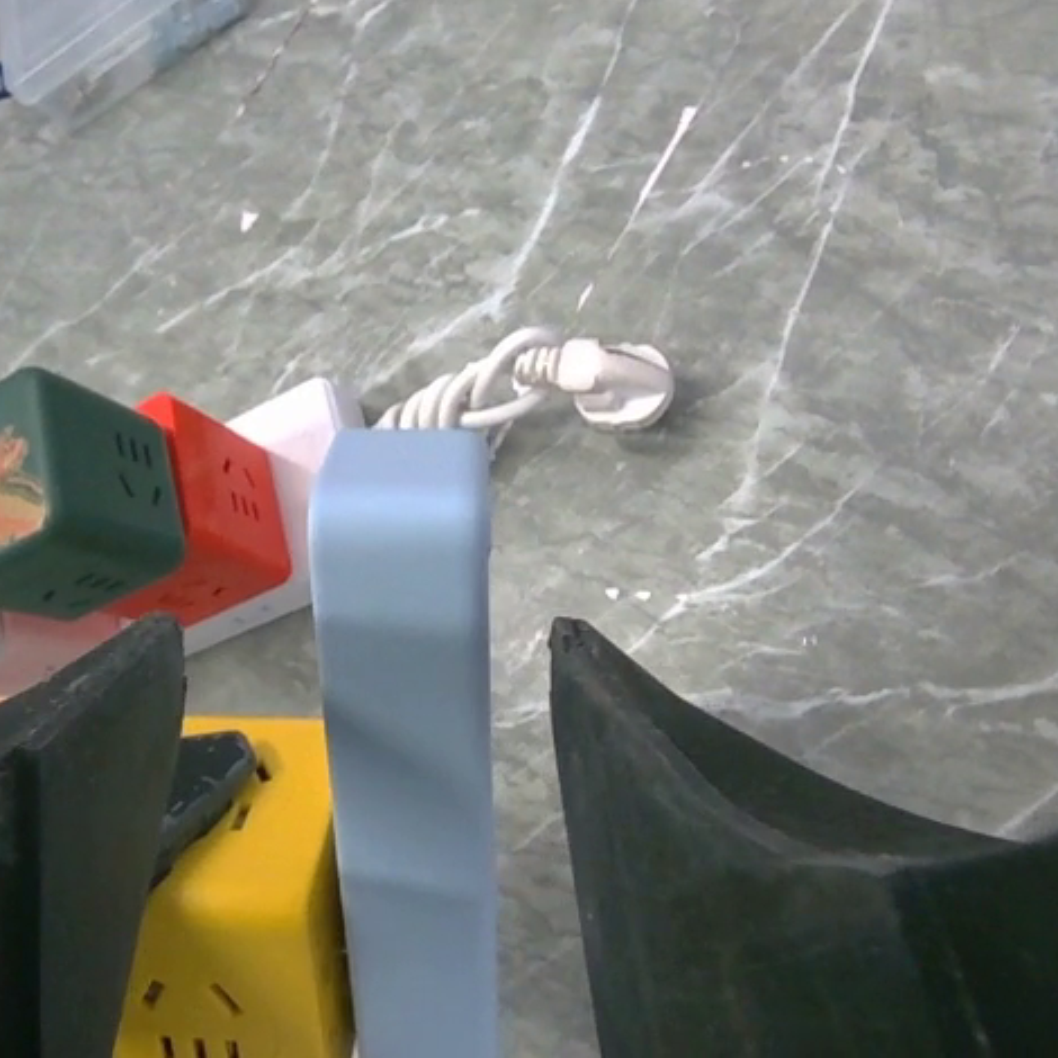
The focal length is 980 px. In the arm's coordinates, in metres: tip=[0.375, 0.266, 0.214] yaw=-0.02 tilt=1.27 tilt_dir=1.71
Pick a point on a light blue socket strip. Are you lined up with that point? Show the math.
Light blue socket strip: pixel (399, 505)
Going straight down, the gripper lands at: (362, 635)
Offset right in the image ≈ 0.011 m
Offset up in the image ≈ 0.016 m
Image right, in the arm's axes = (cos(yaw), sin(yaw)) = (cos(-0.02), sin(-0.02)) = (1.000, -0.020)
Image up, in the arm's axes = (-sin(yaw), cos(yaw)) = (0.020, 1.000)
Move = offset right × image right + offset up × image up = 0.011 × (1.000, -0.020) + 0.016 × (0.020, 1.000) = (0.011, 0.016) m
Goal = tip + move = (0.375, 0.266) + (0.011, 0.016) = (0.386, 0.282) m
Length of the move = √(0.011² + 0.016²) = 0.019 m
Lined up (within 0.02 m)? 0.019 < 0.02, so yes
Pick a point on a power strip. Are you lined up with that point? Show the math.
Power strip: pixel (293, 426)
Going straight down, the gripper lands at: (362, 635)
Offset right in the image ≈ -0.125 m
Offset up in the image ≈ 0.132 m
Image right, in the arm's axes = (cos(yaw), sin(yaw)) = (cos(-0.02), sin(-0.02)) = (1.000, -0.020)
Image up, in the arm's axes = (-sin(yaw), cos(yaw)) = (0.020, 1.000)
Move = offset right × image right + offset up × image up = -0.125 × (1.000, -0.020) + 0.132 × (0.020, 1.000) = (-0.122, 0.135) m
Goal = tip + move = (0.375, 0.266) + (-0.122, 0.135) = (0.253, 0.401) m
Length of the move = √((-0.122)² + 0.135²) = 0.182 m
Lined up (within 0.02 m)? 0.182 ≥ 0.02, so no
